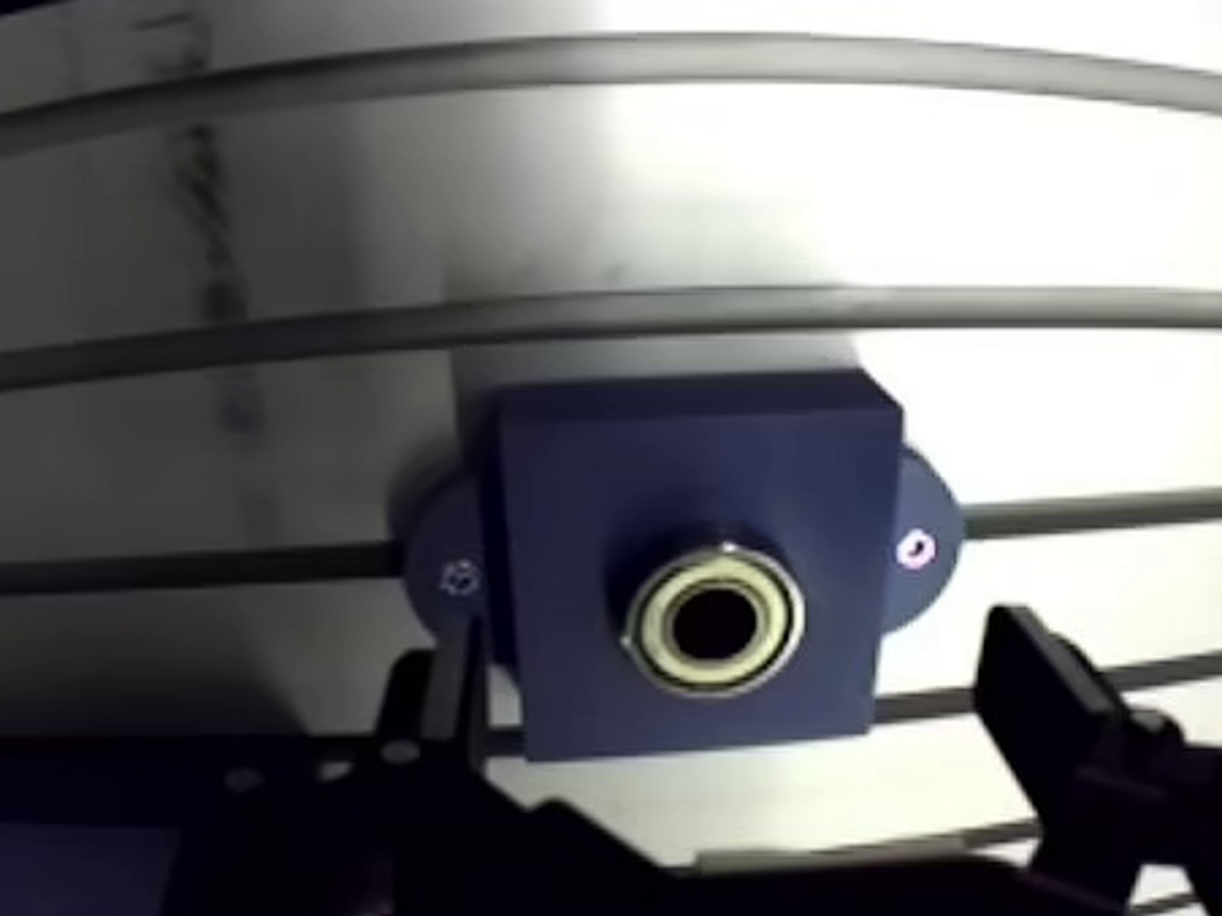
**Question:** What would a ruler say the blue housing is, lengthwise? (Unit: millimeters)
**Answer:** 118 mm

**Question:** Hey, how wide's the blue housing? (Unit: millimeters)
**Answer:** 76 mm

**Question:** Please report the distance between the lens and the bearing. (Unit: millimeters)
**Answer:** 196 mm

**Question:** What distance separates the blue housing from the camera? (Unit: millimeters)
**Answer:** 188 mm

